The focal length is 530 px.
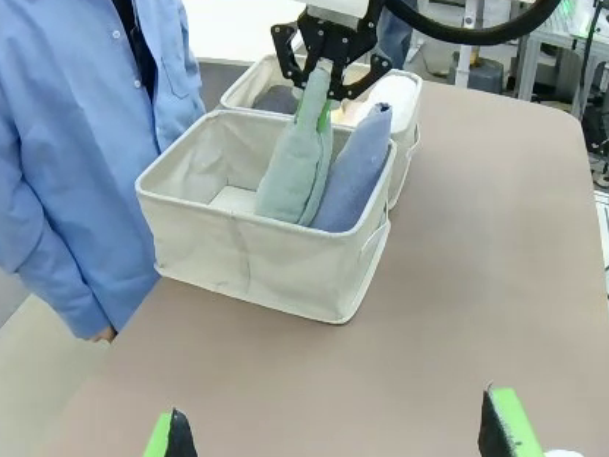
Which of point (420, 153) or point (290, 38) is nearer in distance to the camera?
point (290, 38)

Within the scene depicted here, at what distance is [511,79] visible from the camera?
9.605 feet

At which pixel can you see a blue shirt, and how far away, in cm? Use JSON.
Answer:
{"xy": [56, 97], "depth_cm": 63.9}

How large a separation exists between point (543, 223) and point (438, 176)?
0.629ft

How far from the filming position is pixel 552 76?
9.325 ft

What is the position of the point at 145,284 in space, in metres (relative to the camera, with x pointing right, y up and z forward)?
(-0.264, -0.092, 0.852)

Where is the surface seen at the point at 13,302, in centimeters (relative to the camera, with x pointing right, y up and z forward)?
(-112.4, -27.4, 182.7)

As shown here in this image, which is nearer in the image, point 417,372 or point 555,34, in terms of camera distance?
point 417,372

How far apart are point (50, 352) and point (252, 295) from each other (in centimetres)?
132.7

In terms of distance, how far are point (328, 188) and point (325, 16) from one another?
217 millimetres

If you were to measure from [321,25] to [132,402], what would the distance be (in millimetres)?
442

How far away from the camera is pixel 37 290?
0.78 metres

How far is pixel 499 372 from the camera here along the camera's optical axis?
572 mm

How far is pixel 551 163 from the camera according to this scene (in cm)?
90.9

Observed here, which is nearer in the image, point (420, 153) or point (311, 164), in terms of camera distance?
point (311, 164)

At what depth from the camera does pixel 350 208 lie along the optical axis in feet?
2.05

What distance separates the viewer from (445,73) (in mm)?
3448

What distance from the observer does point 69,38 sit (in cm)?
62.6
